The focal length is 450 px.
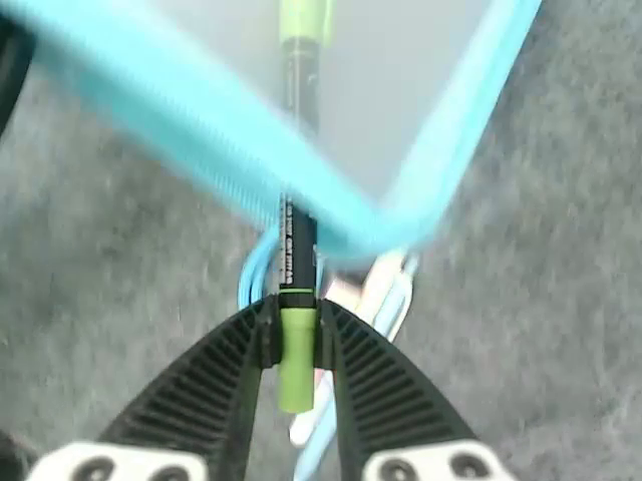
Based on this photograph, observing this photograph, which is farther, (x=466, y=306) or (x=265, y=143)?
(x=466, y=306)

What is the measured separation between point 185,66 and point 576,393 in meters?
0.263

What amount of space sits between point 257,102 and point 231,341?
6.0 centimetres

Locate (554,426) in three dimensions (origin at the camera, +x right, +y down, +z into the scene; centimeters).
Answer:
(12.9, 10.7, 26.1)

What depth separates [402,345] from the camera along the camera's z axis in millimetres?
246

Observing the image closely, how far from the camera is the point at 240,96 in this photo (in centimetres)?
11.3

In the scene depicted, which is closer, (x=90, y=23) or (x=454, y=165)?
(x=90, y=23)

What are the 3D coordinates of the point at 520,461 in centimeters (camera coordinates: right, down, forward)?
(11.1, 12.9, 26.5)

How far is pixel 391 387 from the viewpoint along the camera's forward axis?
9.6 cm

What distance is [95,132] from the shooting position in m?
0.214

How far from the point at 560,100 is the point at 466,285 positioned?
0.104 m

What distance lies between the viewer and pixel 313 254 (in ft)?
0.422

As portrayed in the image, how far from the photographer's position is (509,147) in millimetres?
229

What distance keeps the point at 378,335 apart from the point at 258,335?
0.100ft

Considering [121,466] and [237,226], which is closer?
[121,466]

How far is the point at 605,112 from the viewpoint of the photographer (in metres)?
0.230

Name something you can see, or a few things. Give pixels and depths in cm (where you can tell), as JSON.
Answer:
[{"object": "green-capped black marker", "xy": [299, 251], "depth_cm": 12.7}, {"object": "translucent blue-trimmed pouch", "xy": [411, 90]}]

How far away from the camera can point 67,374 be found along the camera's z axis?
0.792ft
